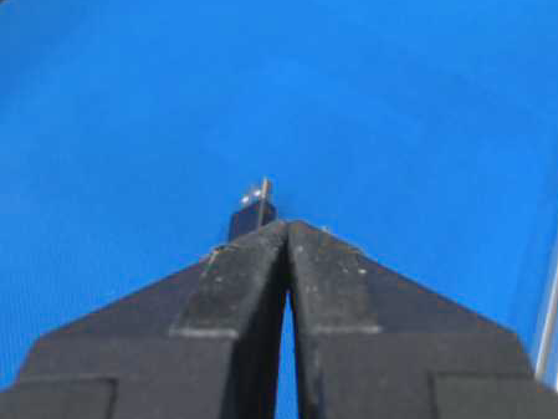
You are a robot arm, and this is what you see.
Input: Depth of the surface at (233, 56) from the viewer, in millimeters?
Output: About 341 mm.
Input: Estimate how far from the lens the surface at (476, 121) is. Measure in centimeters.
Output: The camera is 35 cm from the surface at (476, 121).
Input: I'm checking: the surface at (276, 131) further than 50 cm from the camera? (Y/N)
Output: N.
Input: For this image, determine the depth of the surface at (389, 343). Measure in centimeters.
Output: 8 cm or so.
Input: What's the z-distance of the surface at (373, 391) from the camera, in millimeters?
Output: Depth: 73 mm.
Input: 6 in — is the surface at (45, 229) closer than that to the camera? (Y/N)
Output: N.
